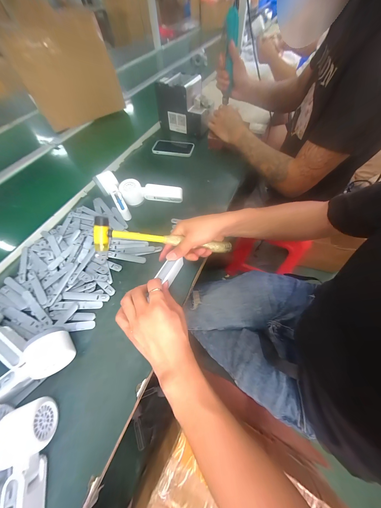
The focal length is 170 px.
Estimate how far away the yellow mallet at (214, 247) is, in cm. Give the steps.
Opposite edges: (93, 241), (231, 244)
Physical size ≈ 28.1 cm
Apparent size = sqrt((231 - 93)^2 + (244 - 241)^2) = 138 px
Distance = focal length * physical size / apparent size = 170 * 28.1 / 138 = 34.6 cm
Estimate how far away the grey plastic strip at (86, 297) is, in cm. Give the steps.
Opposite edges: (62, 295), (109, 297)
Physical size ≈ 9.8 cm
Apparent size = sqrt((109 - 62)^2 + (297 - 295)^2) = 47 px
Distance = focal length * physical size / apparent size = 170 * 9.8 / 47 = 35.4 cm
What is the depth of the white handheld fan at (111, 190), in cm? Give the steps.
Opposite edges: (98, 174), (131, 219)
Physical size ≈ 15.3 cm
Apparent size = sqrt((131 - 98)^2 + (219 - 174)^2) = 56 px
Distance = focal length * physical size / apparent size = 170 * 15.3 / 56 = 46.4 cm
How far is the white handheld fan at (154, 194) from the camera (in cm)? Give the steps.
Opposite edges: (119, 191), (182, 191)
Physical size ≈ 18.0 cm
Apparent size = 182 - 119 = 63 px
Distance = focal length * physical size / apparent size = 170 * 18.0 / 63 = 48.6 cm
